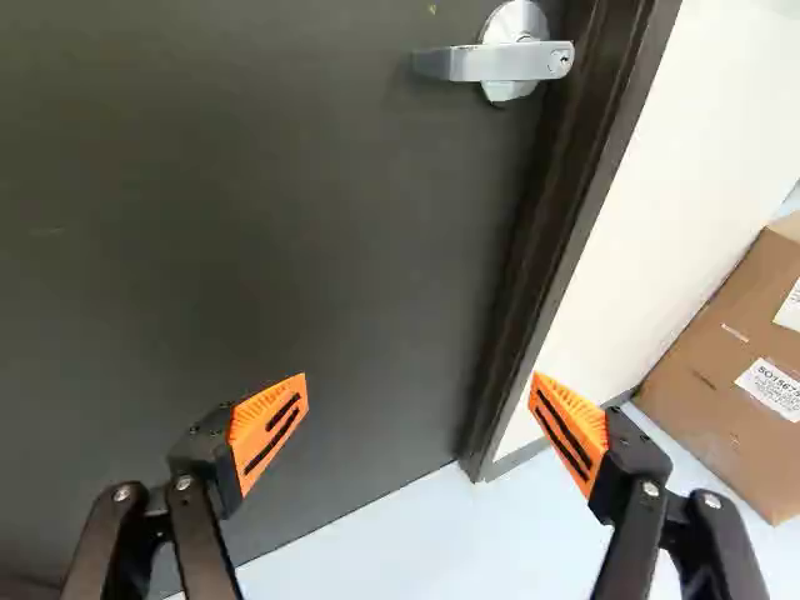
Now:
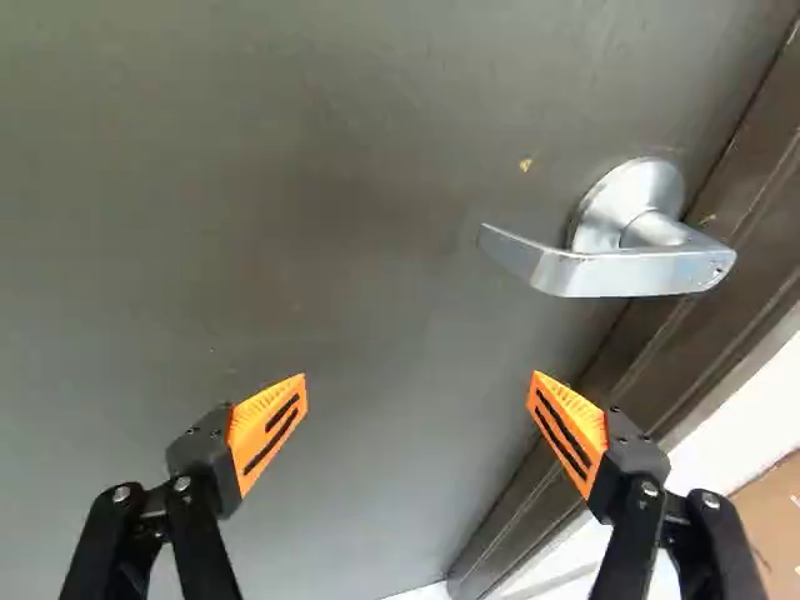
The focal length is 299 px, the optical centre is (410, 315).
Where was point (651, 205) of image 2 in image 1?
[526, 32]
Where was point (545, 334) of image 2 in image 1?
[480, 167]
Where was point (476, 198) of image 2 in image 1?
[404, 38]
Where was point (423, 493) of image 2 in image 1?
[418, 346]
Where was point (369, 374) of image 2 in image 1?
[356, 211]
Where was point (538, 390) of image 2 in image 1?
on the gripper
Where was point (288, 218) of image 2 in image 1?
[279, 62]
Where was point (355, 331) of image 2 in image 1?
[340, 167]
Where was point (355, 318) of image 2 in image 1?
[338, 153]
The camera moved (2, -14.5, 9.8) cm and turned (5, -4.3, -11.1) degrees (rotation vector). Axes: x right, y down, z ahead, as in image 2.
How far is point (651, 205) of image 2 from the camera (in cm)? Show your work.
Match in image 1: (526, 32)
Lens distortion: small
With the camera's turn undone = (526, 32) rotated by (-5, 4.3, 11.1) degrees = (592, 96)
Shift in y = 96 − 205 = -109 px
Pixels from centre = 96 − 315 = -219 px
Depth = (focal length × move down − pixels from centre × move ahead) ÷ shift = (299 × (-14.5) − (-219) × 9.8) ÷ (-109) = (-4335.5 − (-2146.2)) ÷ (-109) = -2189.3 ÷ (-109) = 20.1 cm
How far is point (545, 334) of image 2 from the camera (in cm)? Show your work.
Match in image 1: (480, 167)
Lens distortion: small
With the camera's turn undone = (480, 167) rotated by (-5, 4.3, 11.1) degrees = (526, 213)
Shift in y = 213 − 334 = -121 px
Pixels from centre = 213 − 315 = -102 px
Depth = (focal length × move down − pixels from centre × move ahead) ÷ shift = (299 × (-14.5) − (-102) × 9.8) ÷ (-121) = (-4335.5 − (-999.6)) ÷ (-121) = -3335.9 ÷ (-121) = 27.6 cm
